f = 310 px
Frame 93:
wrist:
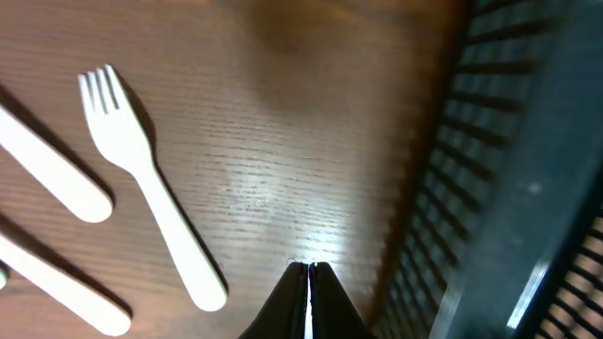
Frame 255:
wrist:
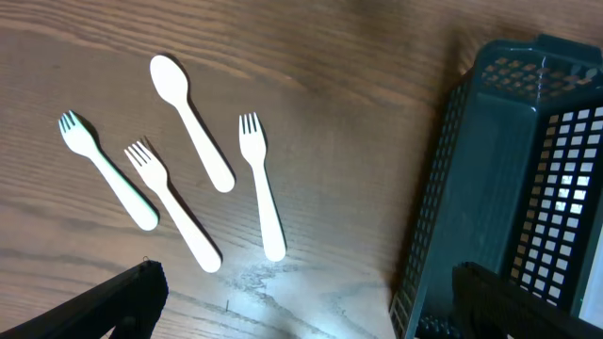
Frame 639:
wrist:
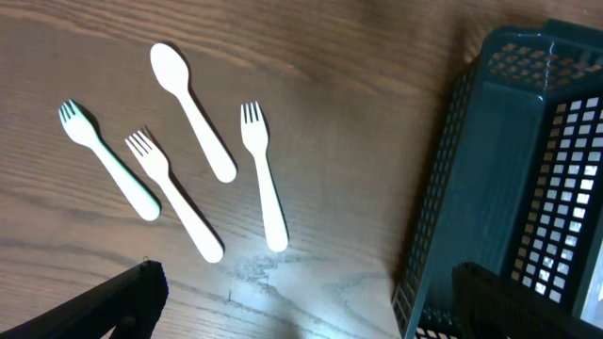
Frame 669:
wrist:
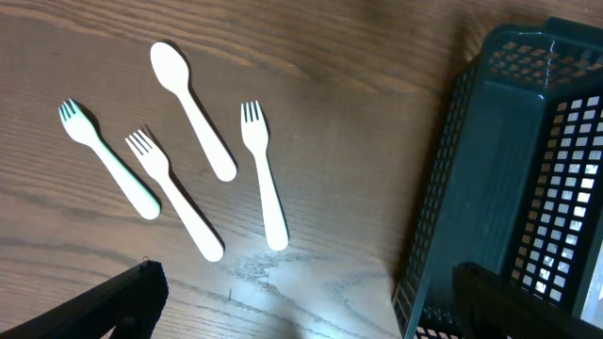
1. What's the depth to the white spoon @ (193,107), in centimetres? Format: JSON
{"estimate_cm": 32.4}
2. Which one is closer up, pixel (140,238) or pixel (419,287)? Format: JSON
{"estimate": "pixel (419,287)"}
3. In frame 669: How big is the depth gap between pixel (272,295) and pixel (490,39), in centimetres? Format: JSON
{"estimate_cm": 9.4}
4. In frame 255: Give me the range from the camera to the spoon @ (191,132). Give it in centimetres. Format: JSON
{"estimate_cm": 32.9}
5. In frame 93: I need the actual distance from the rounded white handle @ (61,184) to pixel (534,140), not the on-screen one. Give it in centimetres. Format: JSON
{"estimate_cm": 27.5}
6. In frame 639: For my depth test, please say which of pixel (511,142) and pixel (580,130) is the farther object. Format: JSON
{"estimate": "pixel (511,142)"}
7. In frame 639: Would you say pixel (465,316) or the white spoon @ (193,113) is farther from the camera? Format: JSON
{"estimate": "white spoon @ (193,113)"}
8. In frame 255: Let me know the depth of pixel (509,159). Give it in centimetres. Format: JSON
{"estimate_cm": 32.6}
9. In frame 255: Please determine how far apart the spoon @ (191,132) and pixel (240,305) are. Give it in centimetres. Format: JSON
{"estimate_cm": 19.5}
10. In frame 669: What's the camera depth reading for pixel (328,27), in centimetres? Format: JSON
{"estimate_cm": 32.4}
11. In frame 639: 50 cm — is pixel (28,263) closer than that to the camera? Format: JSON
{"estimate": true}
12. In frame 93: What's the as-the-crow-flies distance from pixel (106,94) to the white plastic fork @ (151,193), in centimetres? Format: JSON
{"estimate_cm": 5.9}
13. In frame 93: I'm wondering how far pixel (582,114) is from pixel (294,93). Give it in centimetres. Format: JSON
{"estimate_cm": 16.3}
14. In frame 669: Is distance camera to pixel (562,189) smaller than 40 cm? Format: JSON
{"estimate": true}
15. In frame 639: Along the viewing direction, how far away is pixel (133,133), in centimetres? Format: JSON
{"estimate_cm": 33.0}
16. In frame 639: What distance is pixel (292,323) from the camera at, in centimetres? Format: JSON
{"estimate_cm": 33.2}
